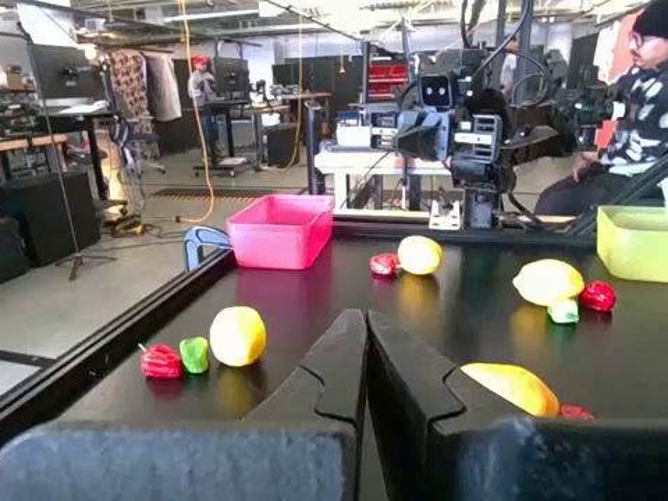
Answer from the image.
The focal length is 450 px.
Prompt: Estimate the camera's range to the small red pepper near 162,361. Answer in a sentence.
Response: The depth of the small red pepper near 162,361 is 15.8 in.

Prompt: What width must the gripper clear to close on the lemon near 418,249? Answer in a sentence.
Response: The width across the lemon near 418,249 works out to 2.2 in.

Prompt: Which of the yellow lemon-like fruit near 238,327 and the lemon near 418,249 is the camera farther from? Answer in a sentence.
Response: Between the yellow lemon-like fruit near 238,327 and the lemon near 418,249, the more distant from the lens is the lemon.

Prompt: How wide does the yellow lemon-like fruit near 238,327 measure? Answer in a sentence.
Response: The real width of the yellow lemon-like fruit near 238,327 is roughly 1.9 in.

